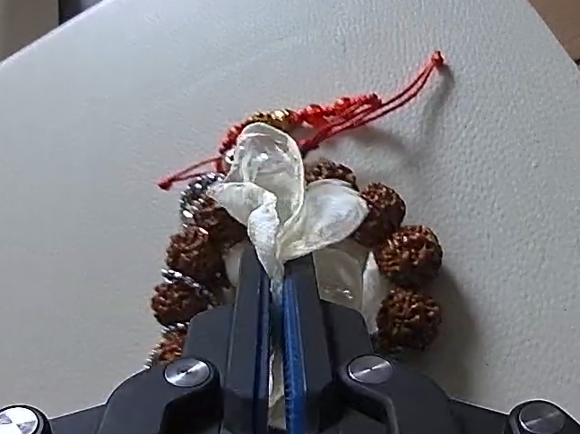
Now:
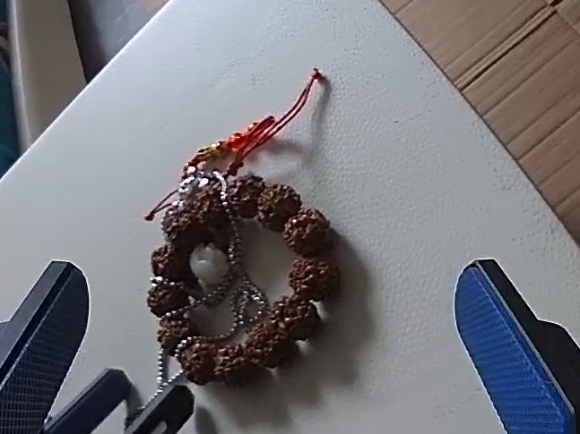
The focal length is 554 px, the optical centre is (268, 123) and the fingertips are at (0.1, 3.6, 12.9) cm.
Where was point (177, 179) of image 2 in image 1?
[218, 145]
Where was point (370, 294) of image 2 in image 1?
[472, 352]
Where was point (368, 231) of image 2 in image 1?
[483, 270]
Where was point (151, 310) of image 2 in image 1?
[154, 315]
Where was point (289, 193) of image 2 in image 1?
[395, 200]
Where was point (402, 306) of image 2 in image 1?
[512, 374]
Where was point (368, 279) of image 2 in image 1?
[474, 332]
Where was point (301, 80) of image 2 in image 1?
[413, 62]
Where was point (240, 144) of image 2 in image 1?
[321, 120]
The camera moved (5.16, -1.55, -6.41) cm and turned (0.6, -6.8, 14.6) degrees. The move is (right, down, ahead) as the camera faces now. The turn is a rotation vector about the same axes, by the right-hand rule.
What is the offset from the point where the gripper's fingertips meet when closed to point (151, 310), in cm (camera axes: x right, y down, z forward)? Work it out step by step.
In image 1: (154, 315)
Lens distortion: large, but it mostly cancels out here
Corrected for the turn = (154, 315) rotated by (-0.6, 6.8, -14.6) degrees = (272, 333)
Disparity in x = 272 - 151 = 121 px
Pixels from centre = 272 - 268 = 4 px
Depth = (focal length * move right - pixels from centre * move ahead) / disparity = (554 * 5.16 - 4 * (-6.41)) / 121 = (2858.64 - (-25.64)) / 121 = 2884.28 / 121 = 23.8 cm
Right of the camera: about -5.4 cm
Down from the camera: about 8.6 cm
Offset = (right, down, depth) - fingertips = (-5.4, 8.6, 23.8) - (0.1, 3.6, 12.9) = (-5.5, 5.0, 10.9) cm
Would closing now pinch that exact spot? no
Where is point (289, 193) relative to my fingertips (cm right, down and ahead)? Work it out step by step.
In image 1: (395, 200)
Lens distortion: small
Corrected for the turn = (395, 200) rotated by (-0.6, 6.8, -14.6) degrees = (483, 164)
Disparity in x = 483 - 289 = 194 px
Pixels from centre = 483 - 268 = 215 px
Depth = (focal length * move right - pixels from centre * move ahead) / disparity = (554 * 5.16 - 215 * (-6.41)) / 194 = (2858.64 - (-1378.15)) / 194 = 4236.79 / 194 = 21.8 cm
Right of the camera = (x - centre x) * depth / focal length = (289 - 268) * 21.8 / 554 = 0.8 cm
Down from the camera = (y - centre y) * depth / focal length = (193 - 123) * 21.8 / 554 = 2.8 cm
Offset = (right, down, depth) - fingertips = (0.8, 2.8, 21.8) - (0.1, 3.6, 12.9) = (0.7, -0.8, 8.9) cm
Would closing now pinch that exact spot? no
